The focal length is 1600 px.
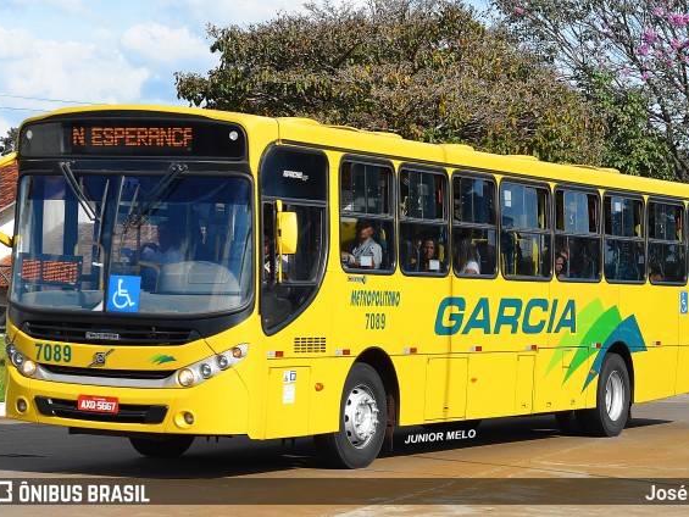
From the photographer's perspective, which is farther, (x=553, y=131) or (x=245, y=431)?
(x=553, y=131)

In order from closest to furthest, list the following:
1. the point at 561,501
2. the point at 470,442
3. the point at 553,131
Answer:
1. the point at 561,501
2. the point at 470,442
3. the point at 553,131

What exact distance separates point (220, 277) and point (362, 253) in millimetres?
2123

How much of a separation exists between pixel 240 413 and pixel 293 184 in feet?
7.21

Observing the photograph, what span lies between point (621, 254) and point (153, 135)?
8.17 metres

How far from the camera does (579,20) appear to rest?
4052cm

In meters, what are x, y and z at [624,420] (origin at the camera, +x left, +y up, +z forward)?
(-3.56, -2.05, 20.26)

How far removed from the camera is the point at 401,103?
27.2 meters

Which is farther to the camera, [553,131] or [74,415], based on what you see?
[553,131]

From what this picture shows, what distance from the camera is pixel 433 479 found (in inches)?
564

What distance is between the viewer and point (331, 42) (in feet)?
96.6

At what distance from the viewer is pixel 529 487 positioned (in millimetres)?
13880

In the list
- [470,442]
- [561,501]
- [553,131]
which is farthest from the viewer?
[553,131]

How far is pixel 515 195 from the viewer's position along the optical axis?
17925 mm

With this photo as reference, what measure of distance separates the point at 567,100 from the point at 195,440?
14451mm

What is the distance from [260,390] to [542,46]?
27.9m

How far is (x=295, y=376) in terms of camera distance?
46.1ft

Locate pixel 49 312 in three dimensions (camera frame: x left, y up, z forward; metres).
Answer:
(2.53, -0.47, 13.74)

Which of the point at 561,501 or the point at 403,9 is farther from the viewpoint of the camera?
the point at 403,9

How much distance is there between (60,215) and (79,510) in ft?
10.5

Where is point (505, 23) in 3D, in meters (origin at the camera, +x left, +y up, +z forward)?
(-4.06, 5.92, 40.32)

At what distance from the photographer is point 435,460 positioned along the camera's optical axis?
16.3 m

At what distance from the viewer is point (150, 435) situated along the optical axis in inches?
531
